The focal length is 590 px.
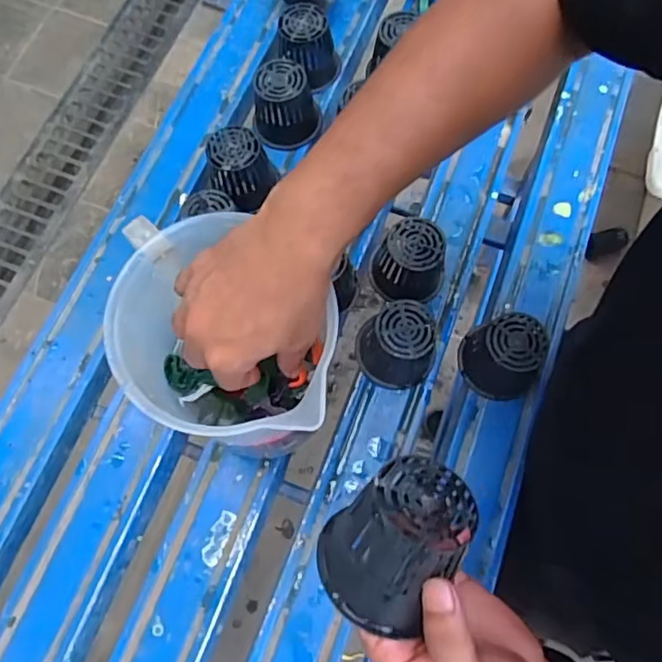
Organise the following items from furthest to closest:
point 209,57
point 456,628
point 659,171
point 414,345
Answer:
point 659,171, point 209,57, point 414,345, point 456,628

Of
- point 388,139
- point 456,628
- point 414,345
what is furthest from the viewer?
point 414,345

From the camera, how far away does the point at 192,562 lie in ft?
1.72

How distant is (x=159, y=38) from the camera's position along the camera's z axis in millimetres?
1814

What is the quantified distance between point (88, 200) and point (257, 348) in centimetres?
140.7

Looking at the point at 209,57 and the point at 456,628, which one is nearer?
the point at 456,628

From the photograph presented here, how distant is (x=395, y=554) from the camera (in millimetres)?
283

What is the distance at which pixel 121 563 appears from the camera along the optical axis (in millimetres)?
539

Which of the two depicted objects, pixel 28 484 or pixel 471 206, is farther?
pixel 471 206

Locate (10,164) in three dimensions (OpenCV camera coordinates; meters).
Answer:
(-0.883, -0.459, 1.623)

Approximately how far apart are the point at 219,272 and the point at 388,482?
6.30 inches

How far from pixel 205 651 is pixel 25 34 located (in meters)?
1.90

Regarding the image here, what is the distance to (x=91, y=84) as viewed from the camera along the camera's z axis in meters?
1.73

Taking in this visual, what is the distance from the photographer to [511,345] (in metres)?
0.53

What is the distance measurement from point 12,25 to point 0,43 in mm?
72

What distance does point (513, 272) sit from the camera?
62.5 cm

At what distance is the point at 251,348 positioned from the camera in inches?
14.24

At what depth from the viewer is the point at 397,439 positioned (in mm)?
560

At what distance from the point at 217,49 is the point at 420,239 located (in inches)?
14.69

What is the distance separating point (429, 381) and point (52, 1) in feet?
6.31

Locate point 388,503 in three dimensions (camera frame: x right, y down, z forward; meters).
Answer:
(0.029, 0.085, 0.291)

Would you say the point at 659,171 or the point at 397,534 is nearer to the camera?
the point at 397,534

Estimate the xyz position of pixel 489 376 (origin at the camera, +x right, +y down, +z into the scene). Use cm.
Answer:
(15.5, 4.5, 57.8)
